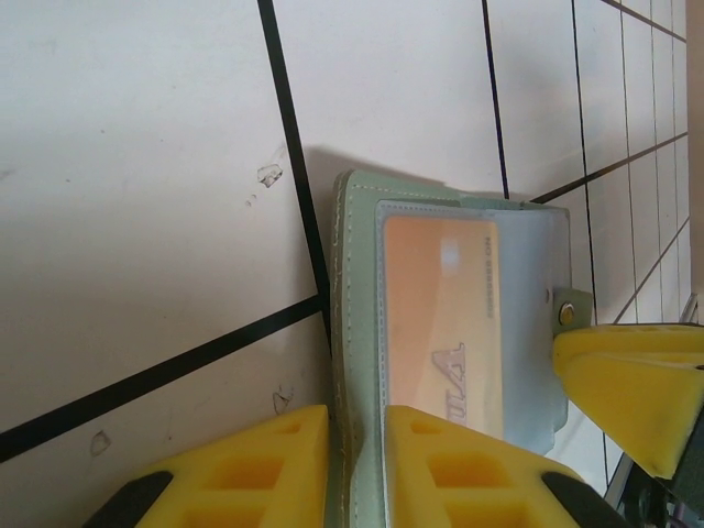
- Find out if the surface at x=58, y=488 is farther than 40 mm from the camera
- Yes.
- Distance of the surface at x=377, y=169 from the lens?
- 114 mm.
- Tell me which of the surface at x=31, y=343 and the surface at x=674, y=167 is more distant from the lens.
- The surface at x=674, y=167.
